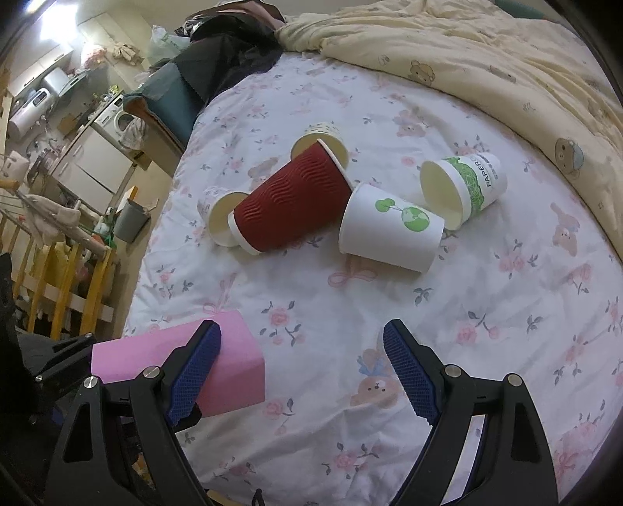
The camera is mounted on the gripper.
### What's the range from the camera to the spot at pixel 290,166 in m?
0.227 m

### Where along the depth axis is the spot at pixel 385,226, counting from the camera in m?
0.181 m

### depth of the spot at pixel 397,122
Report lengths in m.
0.307 m

